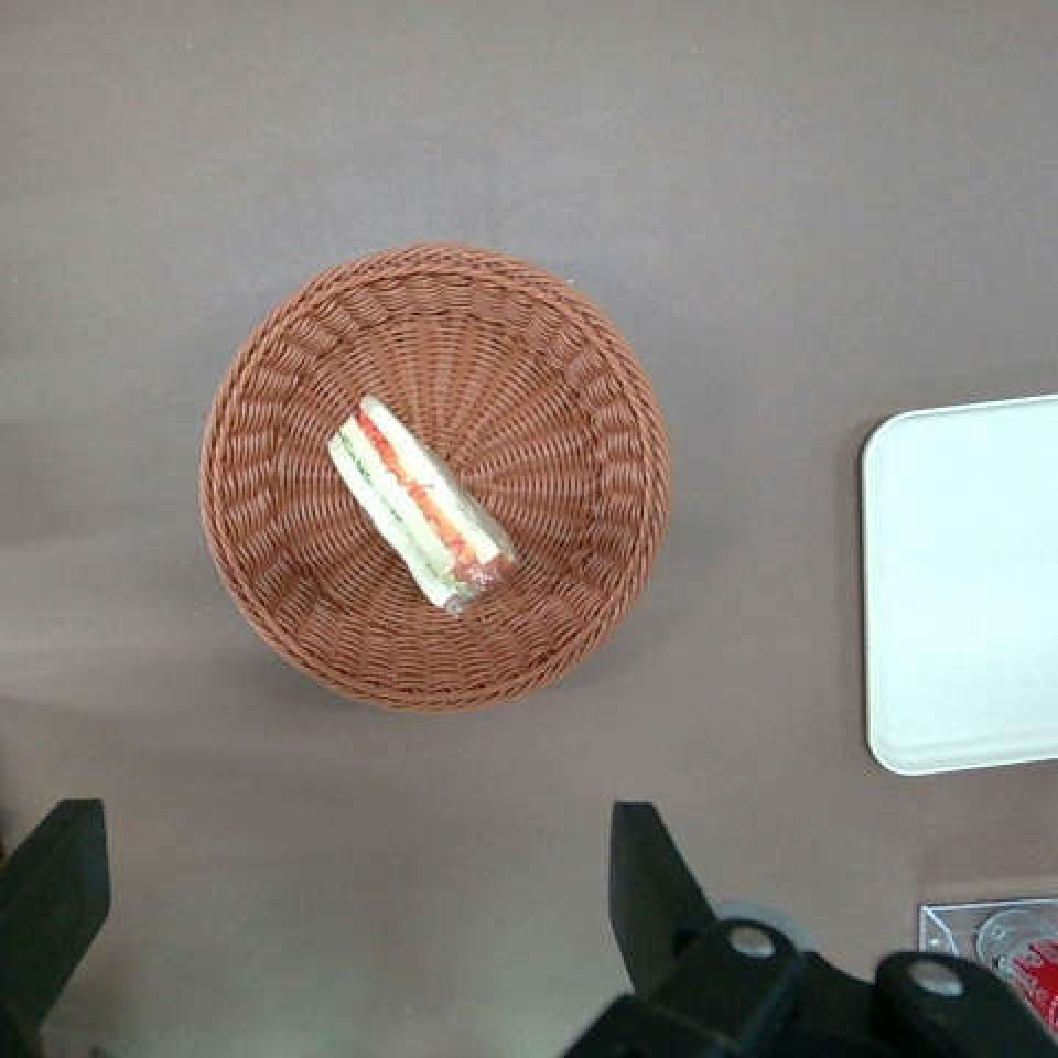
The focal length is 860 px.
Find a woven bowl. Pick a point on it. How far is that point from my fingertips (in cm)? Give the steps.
Where the fingertips would meet: pixel (365, 814), depth: about 16.3 cm
Woven bowl: pixel (270, 530), depth: about 57.3 cm
Ahead = object depth - fingertip depth = 57.3 - 16.3 = 41.0 cm
Right of the fingertips: about -9.4 cm
Down from the fingertips: about -5.9 cm
Straight-line distance = sqrt(ahead^2 + right^2 + down^2) = sqrt(41.0^2 + (-9.4)^2 + (-5.9)^2) = 42.5 cm
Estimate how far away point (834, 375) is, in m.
0.575
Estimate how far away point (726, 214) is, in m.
0.555
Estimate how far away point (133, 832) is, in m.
0.640
